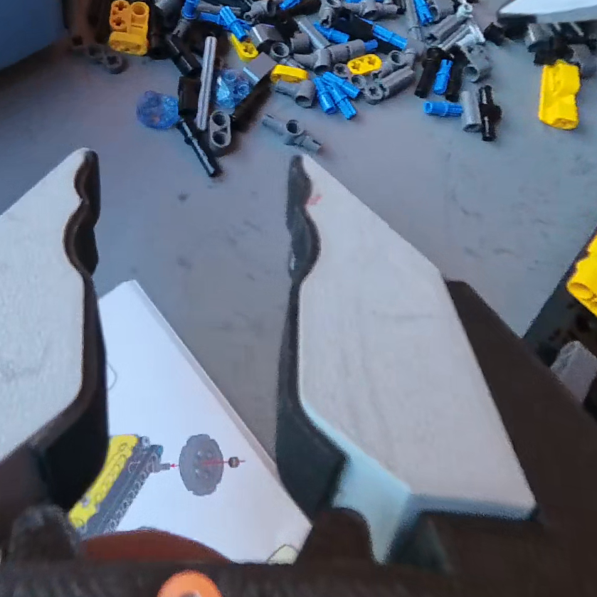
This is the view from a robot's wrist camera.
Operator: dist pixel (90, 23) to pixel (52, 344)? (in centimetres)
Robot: around 17.8 centimetres
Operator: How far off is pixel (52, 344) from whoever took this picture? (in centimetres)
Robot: around 7.7 centimetres
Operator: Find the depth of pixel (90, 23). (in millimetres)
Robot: around 204 millimetres
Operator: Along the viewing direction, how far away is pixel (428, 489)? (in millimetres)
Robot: around 71 millimetres
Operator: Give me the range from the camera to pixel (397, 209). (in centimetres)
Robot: around 22.5 centimetres
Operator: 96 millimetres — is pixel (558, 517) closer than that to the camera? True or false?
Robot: true
